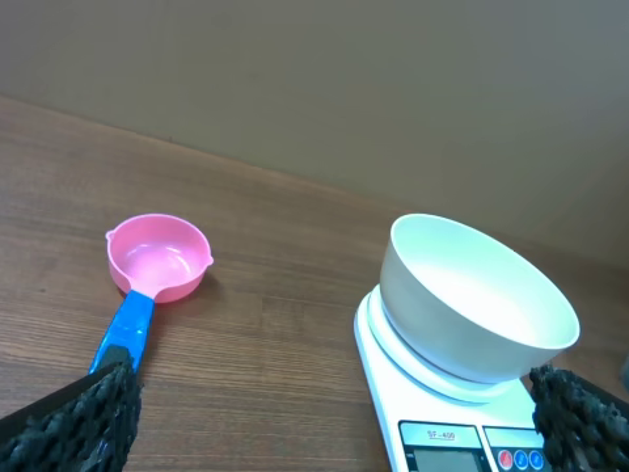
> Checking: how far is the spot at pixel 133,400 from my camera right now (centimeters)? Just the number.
9.6
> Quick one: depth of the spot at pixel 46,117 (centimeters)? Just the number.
52.0
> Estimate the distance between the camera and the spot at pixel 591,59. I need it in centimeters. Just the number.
58.0
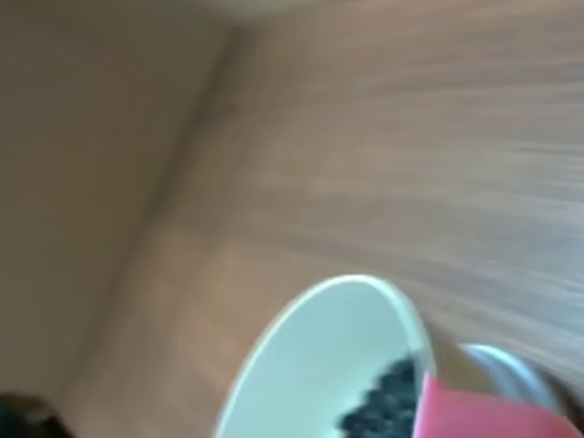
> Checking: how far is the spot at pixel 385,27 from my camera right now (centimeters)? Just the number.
67.9
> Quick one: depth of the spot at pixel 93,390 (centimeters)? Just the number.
96.8
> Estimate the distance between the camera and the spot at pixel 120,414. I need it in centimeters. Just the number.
86.2
